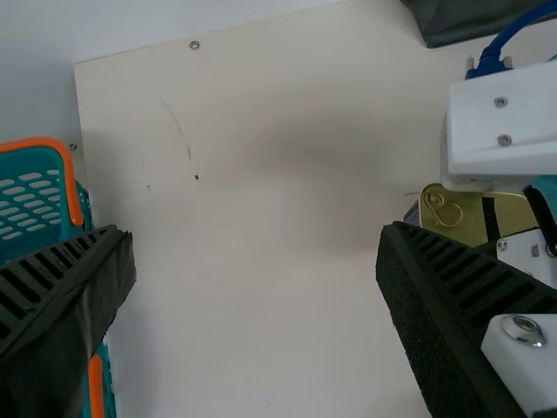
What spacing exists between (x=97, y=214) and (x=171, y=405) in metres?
0.223

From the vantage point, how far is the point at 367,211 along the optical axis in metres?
0.393

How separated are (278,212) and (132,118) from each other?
229 mm

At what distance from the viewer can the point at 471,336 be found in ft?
0.222

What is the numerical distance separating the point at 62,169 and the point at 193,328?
211 millimetres

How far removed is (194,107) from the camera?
0.446 m

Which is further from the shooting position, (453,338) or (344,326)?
(344,326)

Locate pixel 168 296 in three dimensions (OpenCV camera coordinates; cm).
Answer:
(-11.8, 9.9, 36.1)

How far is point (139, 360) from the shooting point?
33.9cm

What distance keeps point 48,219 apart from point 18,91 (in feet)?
0.612

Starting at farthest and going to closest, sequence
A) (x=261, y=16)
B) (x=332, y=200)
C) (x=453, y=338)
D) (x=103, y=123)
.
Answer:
(x=261, y=16) → (x=103, y=123) → (x=332, y=200) → (x=453, y=338)

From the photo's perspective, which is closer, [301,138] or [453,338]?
[453,338]

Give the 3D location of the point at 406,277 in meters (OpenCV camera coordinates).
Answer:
(0.034, 0.019, 0.089)

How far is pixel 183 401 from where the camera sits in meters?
0.325

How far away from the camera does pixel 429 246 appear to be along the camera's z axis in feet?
0.321

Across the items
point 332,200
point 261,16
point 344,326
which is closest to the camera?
point 344,326

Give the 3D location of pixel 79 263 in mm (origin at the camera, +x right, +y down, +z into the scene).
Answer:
(-53, 16, 89)

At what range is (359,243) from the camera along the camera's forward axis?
1.245 feet

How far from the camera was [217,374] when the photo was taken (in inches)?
13.13

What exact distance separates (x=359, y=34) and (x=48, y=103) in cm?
47.9

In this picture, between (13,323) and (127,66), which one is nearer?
(13,323)

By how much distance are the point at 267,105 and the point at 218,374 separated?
321mm

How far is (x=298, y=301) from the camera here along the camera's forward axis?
14.08 inches
